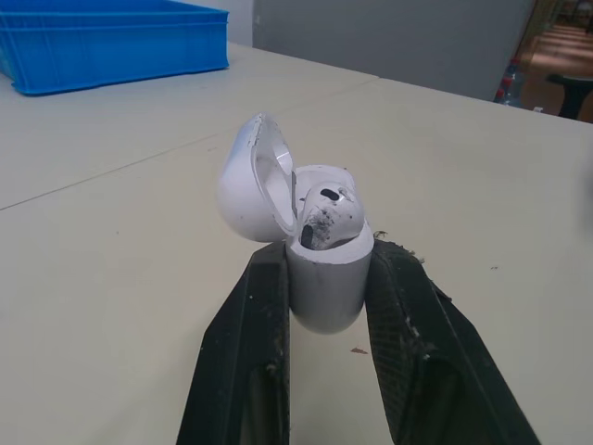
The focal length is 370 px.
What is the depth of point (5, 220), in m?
0.218
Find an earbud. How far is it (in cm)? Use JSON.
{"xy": [332, 215], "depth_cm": 7.5}
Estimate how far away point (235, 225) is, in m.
0.080
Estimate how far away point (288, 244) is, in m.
0.078
